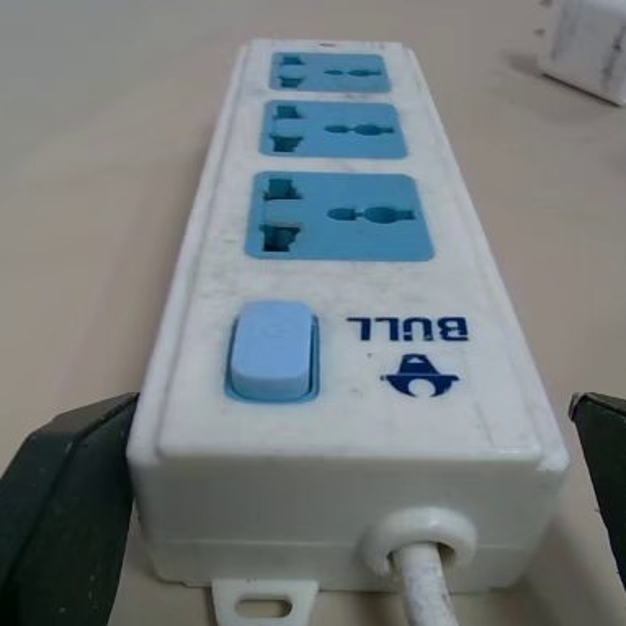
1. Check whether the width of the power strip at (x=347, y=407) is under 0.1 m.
yep
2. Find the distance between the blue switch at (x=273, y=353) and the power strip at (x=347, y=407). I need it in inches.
It comes to 0.5 in.
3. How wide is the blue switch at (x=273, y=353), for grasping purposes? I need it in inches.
Looks like 0.4 in.
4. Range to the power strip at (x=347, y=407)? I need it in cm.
About 8.3 cm from the camera.
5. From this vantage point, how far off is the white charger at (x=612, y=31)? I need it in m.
It's roughly 0.235 m from the lens.
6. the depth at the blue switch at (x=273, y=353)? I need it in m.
0.086 m, roughly.
